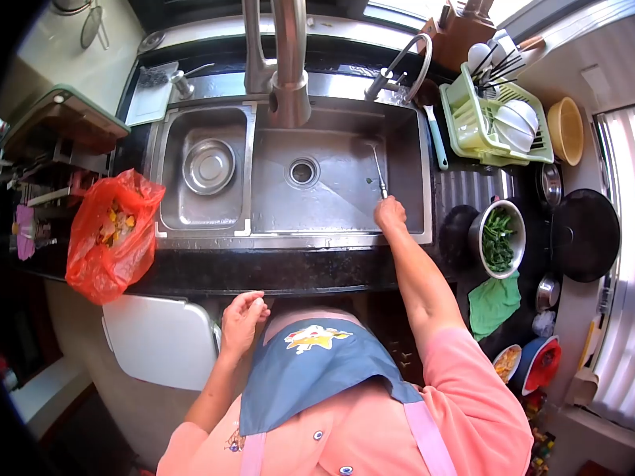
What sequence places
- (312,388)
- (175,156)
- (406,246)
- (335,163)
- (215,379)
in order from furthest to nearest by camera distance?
1. (335,163)
2. (175,156)
3. (406,246)
4. (215,379)
5. (312,388)

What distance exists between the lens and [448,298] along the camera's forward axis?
1.130 ft

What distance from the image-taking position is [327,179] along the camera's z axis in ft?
2.559

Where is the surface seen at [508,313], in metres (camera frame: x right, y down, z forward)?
(0.664, 0.276, 0.635)

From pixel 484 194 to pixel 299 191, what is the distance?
48.25 inches

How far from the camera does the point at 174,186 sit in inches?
23.61

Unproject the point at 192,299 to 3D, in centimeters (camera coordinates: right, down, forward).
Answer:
(-30.4, 14.6, 52.0)

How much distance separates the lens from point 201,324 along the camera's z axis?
50.4 centimetres

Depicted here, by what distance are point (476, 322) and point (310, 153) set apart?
0.778 metres

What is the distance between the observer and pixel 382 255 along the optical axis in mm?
588

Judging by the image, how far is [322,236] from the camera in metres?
0.560

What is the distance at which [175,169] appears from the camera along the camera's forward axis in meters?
0.598

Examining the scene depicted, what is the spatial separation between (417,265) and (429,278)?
0.136 ft

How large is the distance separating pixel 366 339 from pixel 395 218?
0.289 m

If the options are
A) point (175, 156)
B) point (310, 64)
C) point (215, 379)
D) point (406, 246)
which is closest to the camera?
point (215, 379)

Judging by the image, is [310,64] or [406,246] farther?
[310,64]

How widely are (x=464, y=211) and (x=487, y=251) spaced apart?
0.138 m

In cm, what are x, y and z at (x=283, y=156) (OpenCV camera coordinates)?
(-11.3, -26.3, 75.6)

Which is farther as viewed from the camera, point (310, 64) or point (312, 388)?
point (310, 64)

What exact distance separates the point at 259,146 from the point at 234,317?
1.783 feet

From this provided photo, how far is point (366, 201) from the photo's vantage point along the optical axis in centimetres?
80.1

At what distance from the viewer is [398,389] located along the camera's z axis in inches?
9.49

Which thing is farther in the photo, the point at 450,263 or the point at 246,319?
the point at 450,263
